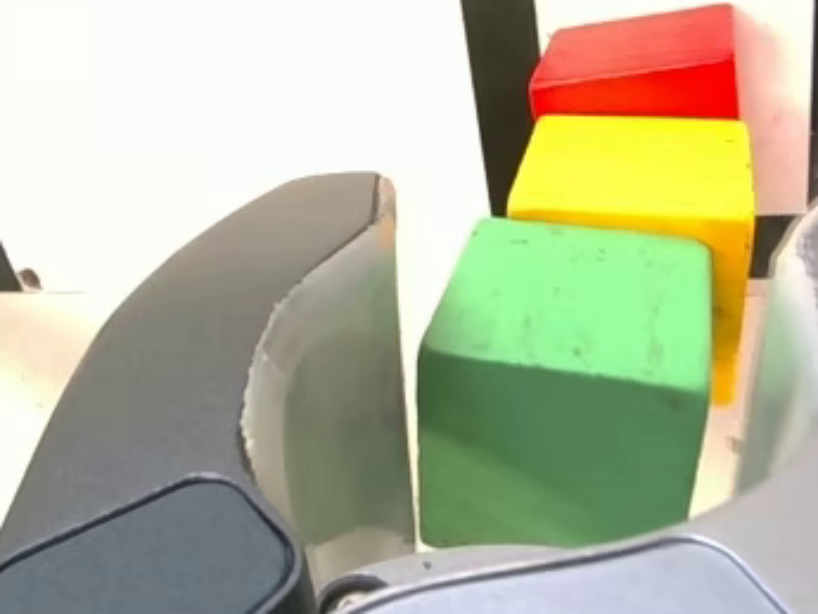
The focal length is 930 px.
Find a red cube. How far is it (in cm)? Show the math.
Position in the image: (655, 65)
Edge pixels: (541, 61), (733, 61)
Apparent size = 733 - 541 = 192 px
Real size: about 4.2 cm
Distance = focal length * real size / apparent size = 930 * 4.2 / 192 = 20.3 cm
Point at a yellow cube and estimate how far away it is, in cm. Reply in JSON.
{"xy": [643, 174], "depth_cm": 16.4}
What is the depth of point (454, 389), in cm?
12.7
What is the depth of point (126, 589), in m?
0.066
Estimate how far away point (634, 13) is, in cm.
21.6
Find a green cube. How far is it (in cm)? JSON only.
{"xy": [617, 423], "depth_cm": 12.1}
